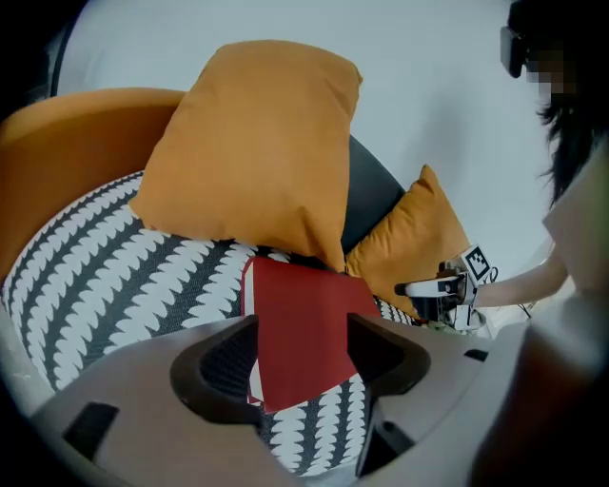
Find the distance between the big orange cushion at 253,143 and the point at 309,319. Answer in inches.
8.8 inches.
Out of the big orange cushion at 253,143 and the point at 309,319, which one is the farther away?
The point at 309,319.
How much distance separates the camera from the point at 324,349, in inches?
6.2 inches.
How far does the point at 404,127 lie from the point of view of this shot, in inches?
12.6 inches.
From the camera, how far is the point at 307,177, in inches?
6.3 inches.
